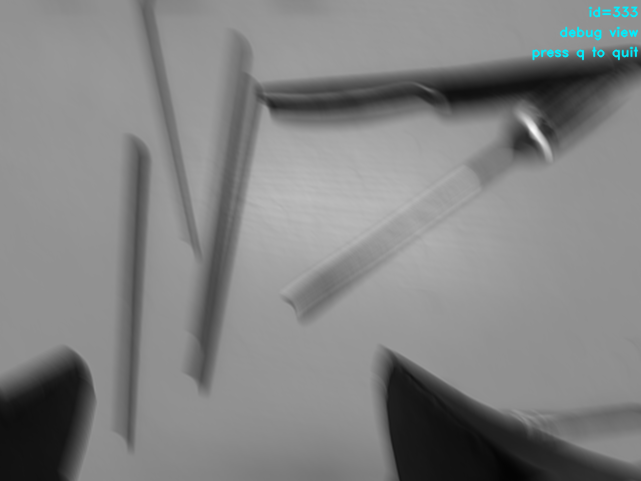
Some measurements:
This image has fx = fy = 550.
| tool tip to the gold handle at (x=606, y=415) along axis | 5.9 centimeters |
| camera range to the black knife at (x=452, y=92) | 31.3 centimeters |
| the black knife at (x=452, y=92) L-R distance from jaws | Right 11.8 centimeters |
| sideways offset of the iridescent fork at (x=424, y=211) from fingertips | Right 10.1 centimeters |
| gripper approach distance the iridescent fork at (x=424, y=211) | 16.0 centimeters |
